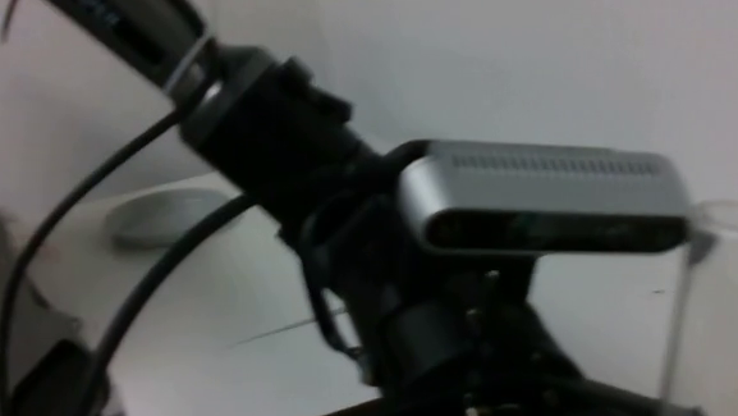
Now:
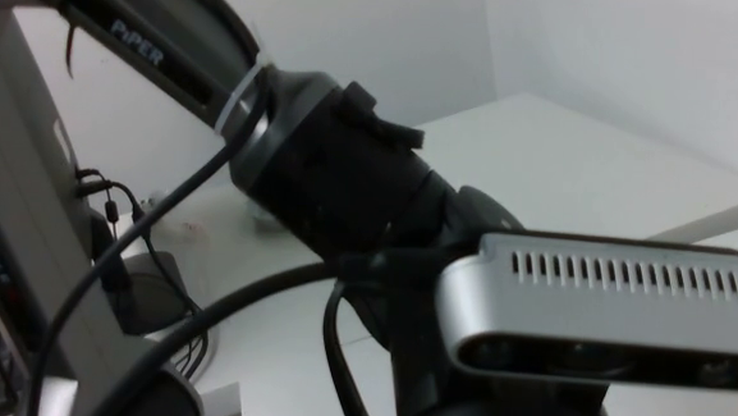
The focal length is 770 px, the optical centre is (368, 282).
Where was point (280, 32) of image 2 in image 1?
hidden
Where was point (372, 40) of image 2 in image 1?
hidden
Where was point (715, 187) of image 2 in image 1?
hidden
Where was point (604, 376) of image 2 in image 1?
[534, 247]
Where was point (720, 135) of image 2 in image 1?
hidden
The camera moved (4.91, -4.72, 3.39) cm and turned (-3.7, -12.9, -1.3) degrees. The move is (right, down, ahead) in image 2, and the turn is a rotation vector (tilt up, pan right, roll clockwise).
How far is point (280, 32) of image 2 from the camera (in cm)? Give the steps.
In image 1: hidden, so can't triangulate
Depth ≈ 122.0 cm
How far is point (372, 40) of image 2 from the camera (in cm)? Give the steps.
In image 1: hidden, so can't triangulate
Depth ≈ 126.5 cm
